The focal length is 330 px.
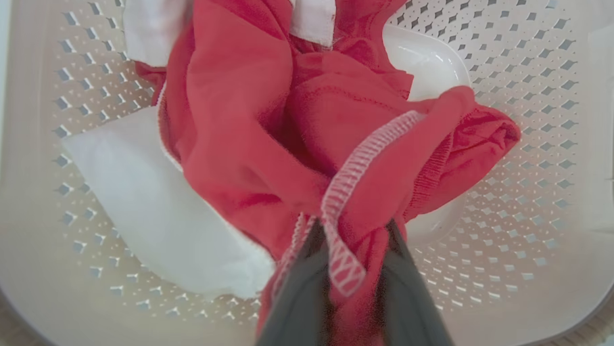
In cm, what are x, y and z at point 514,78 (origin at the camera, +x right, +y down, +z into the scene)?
(14.4, -6.6, 21.0)

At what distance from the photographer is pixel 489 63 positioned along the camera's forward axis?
0.228 metres

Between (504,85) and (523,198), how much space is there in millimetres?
83

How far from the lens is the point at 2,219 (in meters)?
0.134

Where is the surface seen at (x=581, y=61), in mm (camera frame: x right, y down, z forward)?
(159, -66, 168)

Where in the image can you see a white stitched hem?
[360,163]

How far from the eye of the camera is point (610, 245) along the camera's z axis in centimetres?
14.4

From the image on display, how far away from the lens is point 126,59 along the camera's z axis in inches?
8.20

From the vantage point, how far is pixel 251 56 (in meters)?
0.155

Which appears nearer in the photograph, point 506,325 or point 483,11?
point 506,325

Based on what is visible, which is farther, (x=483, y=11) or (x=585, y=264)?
(x=483, y=11)

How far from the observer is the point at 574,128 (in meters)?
0.172

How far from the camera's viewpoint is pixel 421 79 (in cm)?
26.3

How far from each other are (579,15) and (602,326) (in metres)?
0.168

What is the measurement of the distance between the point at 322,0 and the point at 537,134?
162mm

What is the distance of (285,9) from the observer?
185 millimetres

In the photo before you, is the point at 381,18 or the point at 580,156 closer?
the point at 580,156

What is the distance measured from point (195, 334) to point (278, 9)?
16.7cm
